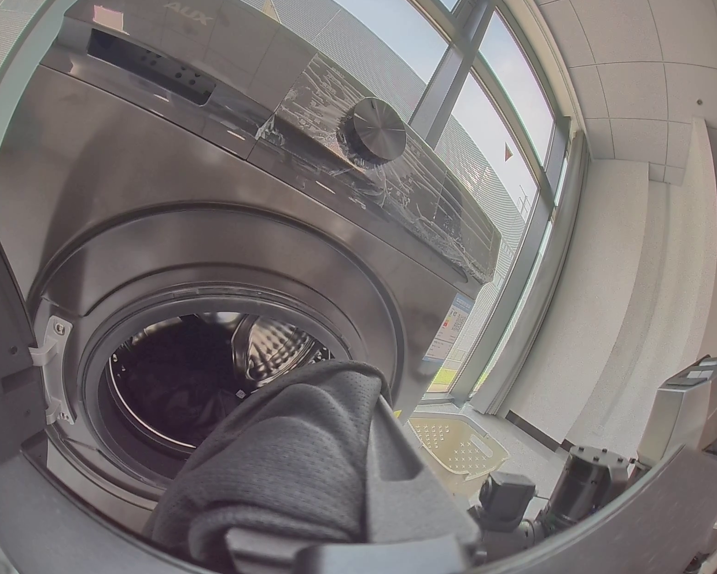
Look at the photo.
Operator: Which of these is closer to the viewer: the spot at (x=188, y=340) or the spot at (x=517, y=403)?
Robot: the spot at (x=188, y=340)
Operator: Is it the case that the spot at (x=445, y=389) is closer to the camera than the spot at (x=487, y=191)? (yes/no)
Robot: no
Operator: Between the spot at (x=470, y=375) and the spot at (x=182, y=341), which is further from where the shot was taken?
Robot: the spot at (x=470, y=375)
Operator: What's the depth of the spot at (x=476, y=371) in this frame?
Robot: 1.80 m
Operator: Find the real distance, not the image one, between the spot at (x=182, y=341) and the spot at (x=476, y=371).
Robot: 1.99 m
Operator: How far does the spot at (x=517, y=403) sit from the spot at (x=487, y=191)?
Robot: 1.79 m
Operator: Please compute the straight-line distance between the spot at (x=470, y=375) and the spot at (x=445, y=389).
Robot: 0.23 m
